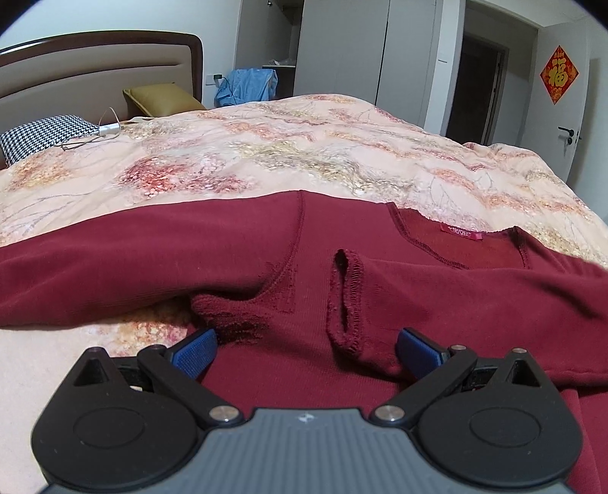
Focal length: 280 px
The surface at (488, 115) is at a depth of 300.7 cm.
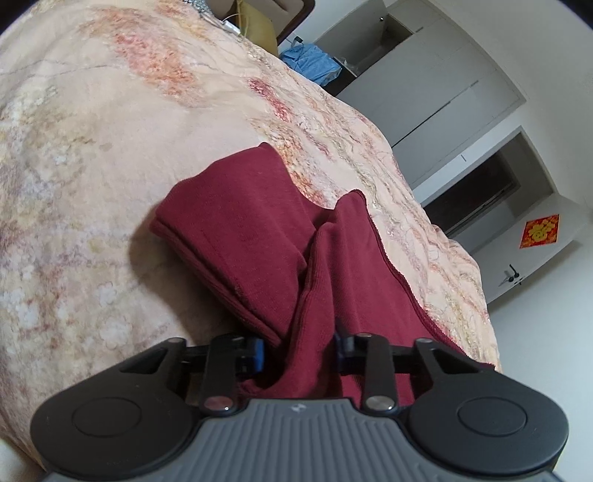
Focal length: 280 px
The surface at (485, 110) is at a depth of 208.6 cm.
